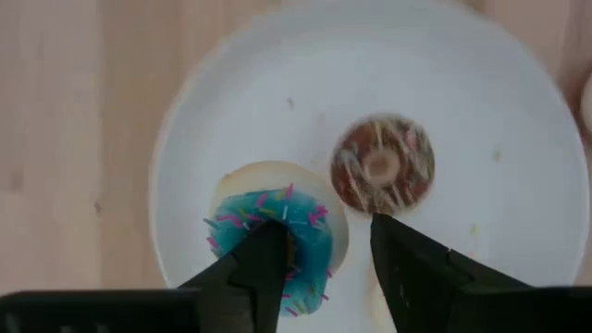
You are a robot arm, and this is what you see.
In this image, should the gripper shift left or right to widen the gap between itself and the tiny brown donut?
left

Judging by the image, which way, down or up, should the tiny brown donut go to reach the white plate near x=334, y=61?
up

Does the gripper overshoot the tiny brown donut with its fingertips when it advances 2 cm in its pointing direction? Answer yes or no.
No

